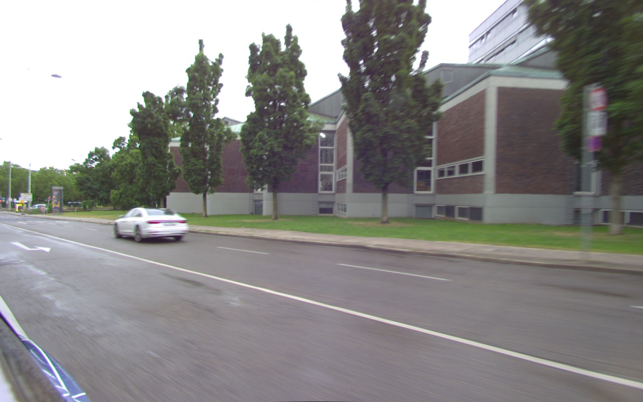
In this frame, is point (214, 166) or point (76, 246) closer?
point (76, 246)

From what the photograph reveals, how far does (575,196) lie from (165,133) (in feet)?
127

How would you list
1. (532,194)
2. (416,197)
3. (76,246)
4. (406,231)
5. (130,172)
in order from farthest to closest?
1. (130,172)
2. (416,197)
3. (532,194)
4. (406,231)
5. (76,246)

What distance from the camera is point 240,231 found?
19.7 metres

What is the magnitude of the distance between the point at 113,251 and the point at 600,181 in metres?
25.9

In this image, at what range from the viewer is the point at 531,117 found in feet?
64.6

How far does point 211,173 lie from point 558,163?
1083 inches

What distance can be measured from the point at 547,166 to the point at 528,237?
358 inches

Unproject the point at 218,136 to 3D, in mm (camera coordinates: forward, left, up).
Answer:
(32155, 9384, 5924)

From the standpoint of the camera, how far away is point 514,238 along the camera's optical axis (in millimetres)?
12714

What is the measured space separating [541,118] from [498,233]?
9204 millimetres

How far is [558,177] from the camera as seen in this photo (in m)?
19.8

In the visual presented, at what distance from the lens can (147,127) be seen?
37534 millimetres

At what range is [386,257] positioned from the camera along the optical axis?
10.6 meters

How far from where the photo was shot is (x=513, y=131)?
19559mm

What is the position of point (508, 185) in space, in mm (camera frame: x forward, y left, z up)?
(19557, -11243, 848)

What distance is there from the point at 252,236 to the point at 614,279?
13.6 meters

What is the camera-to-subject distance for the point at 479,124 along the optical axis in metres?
20.5

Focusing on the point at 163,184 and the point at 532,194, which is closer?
the point at 532,194

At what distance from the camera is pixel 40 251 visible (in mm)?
11806

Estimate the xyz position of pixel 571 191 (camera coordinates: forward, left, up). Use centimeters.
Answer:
(1990, -1518, 47)

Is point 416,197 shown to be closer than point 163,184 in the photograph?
Yes

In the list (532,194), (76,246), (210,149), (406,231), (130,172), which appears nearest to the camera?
(76,246)
